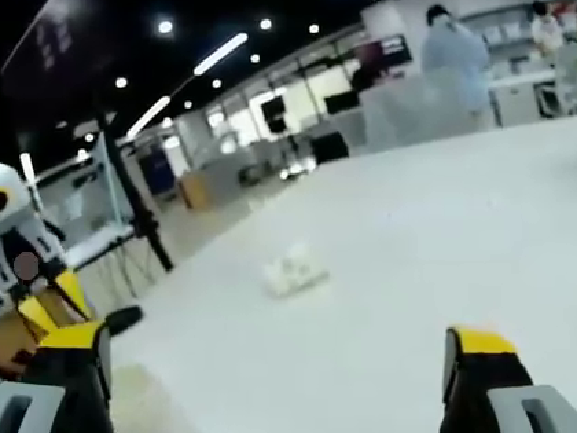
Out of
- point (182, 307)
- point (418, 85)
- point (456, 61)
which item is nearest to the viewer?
point (182, 307)

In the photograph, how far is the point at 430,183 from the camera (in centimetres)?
61.3

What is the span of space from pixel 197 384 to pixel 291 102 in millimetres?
5698

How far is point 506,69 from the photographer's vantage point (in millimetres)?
3080

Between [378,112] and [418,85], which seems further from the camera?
[378,112]

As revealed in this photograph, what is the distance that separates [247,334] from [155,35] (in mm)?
3998

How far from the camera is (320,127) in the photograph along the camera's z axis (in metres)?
4.882

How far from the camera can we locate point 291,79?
5.258m

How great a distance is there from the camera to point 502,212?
380 mm

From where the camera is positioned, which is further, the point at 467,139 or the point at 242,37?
the point at 242,37

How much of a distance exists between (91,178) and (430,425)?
18.999ft

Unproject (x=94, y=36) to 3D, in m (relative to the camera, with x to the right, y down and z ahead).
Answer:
(-0.456, -0.421, 0.475)

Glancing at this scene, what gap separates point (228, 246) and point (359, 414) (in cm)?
57.5

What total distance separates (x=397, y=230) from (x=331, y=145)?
4123 millimetres

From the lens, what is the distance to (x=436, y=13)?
1729 mm

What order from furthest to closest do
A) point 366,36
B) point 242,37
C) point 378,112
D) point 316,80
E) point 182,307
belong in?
point 316,80 > point 366,36 > point 242,37 > point 378,112 > point 182,307

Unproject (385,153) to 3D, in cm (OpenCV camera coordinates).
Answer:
(38.0, -24.3, 107.8)

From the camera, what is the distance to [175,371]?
32.9 centimetres

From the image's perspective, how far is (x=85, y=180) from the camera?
14.592ft

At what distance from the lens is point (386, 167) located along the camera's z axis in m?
0.885

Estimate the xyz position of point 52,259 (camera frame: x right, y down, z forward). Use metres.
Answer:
(-0.217, 0.043, 0.204)

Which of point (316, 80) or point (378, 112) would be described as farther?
point (316, 80)

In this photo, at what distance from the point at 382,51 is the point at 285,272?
113.88 inches
